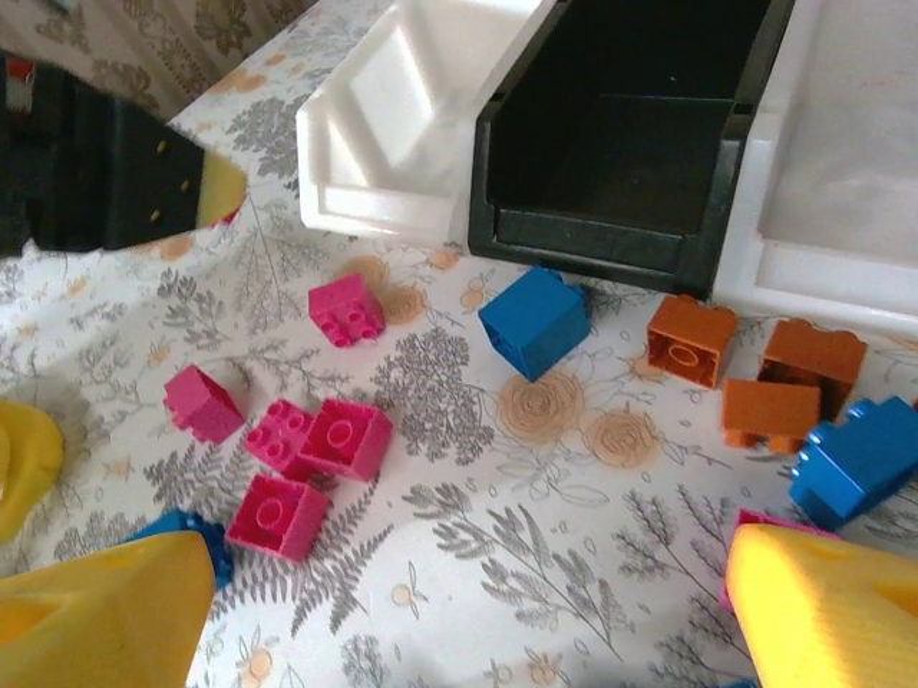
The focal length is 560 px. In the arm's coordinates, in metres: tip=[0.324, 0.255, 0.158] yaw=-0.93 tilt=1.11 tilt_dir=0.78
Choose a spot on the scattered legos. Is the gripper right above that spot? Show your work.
Scattered legos: at (309, 445)
Going straight down, the gripper lands at: (578, 667)
Offset right in the picture ≈ -0.110 m
Offset up in the picture ≈ 0.096 m
Picture right, in the arm's axes = (cos(yaw), sin(yaw)) = (cos(-0.93), sin(-0.93)) = (0.598, -0.802)
Picture up, in the arm's axes = (-sin(yaw), cos(yaw)) = (0.802, 0.598)
Move = offset right × picture right + offset up × picture up = -0.110 × (0.598, -0.802) + 0.096 × (0.802, 0.598) = (0.011, 0.146) m
Target = tip + move = (0.324, 0.255) + (0.011, 0.146) = (0.335, 0.401) m
Distance to move = √(0.011² + 0.146²) = 0.146 m
Lined up (within 0.02 m)? 0.146 ≥ 0.02, so no
